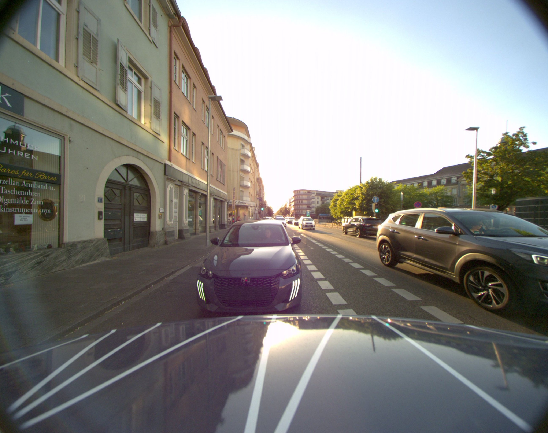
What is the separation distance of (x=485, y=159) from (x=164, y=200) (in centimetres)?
2246

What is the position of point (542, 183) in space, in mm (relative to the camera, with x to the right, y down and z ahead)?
(17202, -2287, 12394)

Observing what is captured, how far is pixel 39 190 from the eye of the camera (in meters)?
4.64

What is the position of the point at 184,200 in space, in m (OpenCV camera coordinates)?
(-5.16, -1.04, 11.00)

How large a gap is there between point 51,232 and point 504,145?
1013 inches

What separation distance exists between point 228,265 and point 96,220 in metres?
5.19

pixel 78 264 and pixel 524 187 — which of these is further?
pixel 524 187

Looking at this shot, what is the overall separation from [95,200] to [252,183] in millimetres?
42265

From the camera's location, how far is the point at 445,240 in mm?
3506

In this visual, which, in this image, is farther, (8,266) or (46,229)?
(46,229)

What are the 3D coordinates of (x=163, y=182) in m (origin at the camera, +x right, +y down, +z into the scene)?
(-5.16, -1.67, 8.93)

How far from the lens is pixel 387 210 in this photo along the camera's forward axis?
25.8 m

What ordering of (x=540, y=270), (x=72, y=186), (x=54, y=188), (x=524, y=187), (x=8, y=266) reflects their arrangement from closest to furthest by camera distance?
(x=540, y=270) → (x=8, y=266) → (x=54, y=188) → (x=72, y=186) → (x=524, y=187)

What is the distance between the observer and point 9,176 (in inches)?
148

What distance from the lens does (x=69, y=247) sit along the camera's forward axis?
16.1 feet

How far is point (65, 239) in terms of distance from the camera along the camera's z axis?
4.83 meters

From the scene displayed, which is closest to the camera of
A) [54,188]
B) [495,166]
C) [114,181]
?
[54,188]

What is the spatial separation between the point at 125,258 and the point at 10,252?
249 centimetres

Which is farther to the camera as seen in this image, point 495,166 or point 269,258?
point 495,166

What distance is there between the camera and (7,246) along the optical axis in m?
5.51

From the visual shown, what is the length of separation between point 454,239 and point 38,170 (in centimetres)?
915

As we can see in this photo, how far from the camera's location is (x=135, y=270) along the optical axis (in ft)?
17.9

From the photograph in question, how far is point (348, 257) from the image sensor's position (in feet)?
24.5
